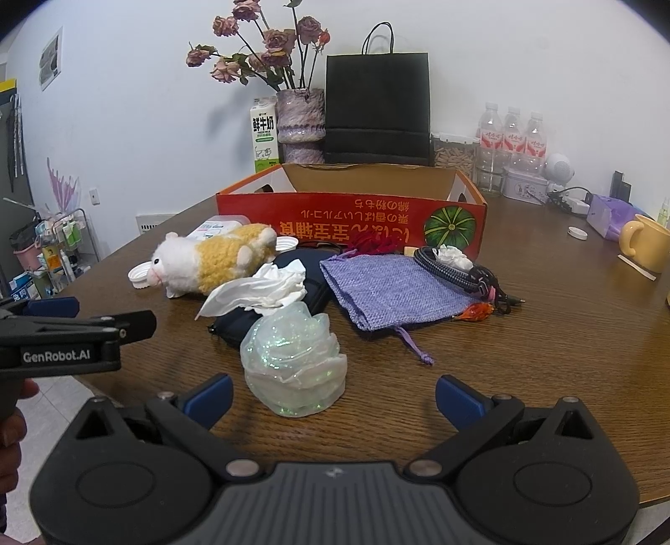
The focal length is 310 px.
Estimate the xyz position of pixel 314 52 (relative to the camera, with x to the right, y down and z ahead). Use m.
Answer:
(-0.060, -0.701, 0.666)

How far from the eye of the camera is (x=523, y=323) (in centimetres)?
25.2

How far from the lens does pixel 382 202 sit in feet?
1.094

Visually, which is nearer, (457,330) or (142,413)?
(142,413)

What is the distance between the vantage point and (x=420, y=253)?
11.74 inches

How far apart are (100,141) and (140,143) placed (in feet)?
1.177

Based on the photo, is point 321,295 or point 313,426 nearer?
point 313,426

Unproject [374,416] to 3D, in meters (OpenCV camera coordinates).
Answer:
(0.025, 0.072, 0.186)

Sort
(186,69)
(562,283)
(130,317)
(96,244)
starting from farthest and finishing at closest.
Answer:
1. (96,244)
2. (186,69)
3. (562,283)
4. (130,317)

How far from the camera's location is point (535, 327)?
246mm

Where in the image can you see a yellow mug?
[645,247]

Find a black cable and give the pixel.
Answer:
(454, 273)

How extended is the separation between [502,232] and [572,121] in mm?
547

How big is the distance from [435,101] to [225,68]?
21.66 inches

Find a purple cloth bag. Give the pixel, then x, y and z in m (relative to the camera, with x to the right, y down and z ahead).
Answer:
(390,287), at (0.046, -0.012, 0.262)

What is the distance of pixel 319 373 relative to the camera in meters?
0.166

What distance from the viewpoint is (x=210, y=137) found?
93.0cm

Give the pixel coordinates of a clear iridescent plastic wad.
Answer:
(293, 361)

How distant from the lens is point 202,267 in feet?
0.868

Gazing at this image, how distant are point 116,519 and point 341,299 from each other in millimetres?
231

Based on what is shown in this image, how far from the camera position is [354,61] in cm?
59.5
